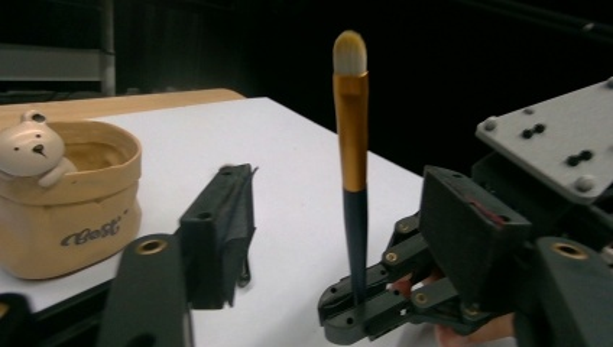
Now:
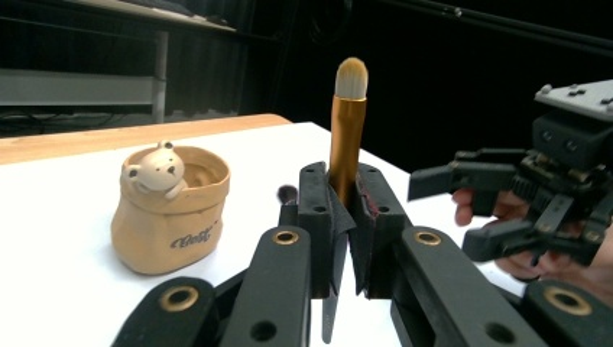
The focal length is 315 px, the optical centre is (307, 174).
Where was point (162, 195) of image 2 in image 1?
[35, 182]
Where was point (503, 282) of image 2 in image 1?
hidden
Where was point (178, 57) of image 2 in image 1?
[129, 28]
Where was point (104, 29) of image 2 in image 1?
out of view
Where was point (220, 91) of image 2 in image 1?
[179, 67]
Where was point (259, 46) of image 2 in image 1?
[216, 17]
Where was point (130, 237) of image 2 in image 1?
[3, 236]
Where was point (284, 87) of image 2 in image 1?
[245, 62]
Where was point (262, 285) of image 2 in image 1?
on the gripper
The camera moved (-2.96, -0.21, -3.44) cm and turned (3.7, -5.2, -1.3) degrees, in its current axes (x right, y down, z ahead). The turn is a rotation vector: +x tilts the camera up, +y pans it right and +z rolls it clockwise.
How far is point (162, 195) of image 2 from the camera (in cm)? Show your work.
Match in image 1: (35, 182)
Lens distortion: small
With the camera's turn undone = (35, 182) rotated by (-3.7, 5.2, 1.3) degrees = (80, 196)
Disparity in x = 80 - 162 = -82 px
Pixels from centre = 80 - 307 = -227 px
Depth = (focal length × move right - pixels from centre × move ahead) / disparity = (315 × (-2.96) - (-227) × (-3.44)) / (-82) = (-932.4 - 780.88) / (-82) = -1713.28 / (-82) = 20.9 cm
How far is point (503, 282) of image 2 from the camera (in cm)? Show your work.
Match in image 1: hidden, so can't triangulate
Estimated depth ≈ 34.6 cm
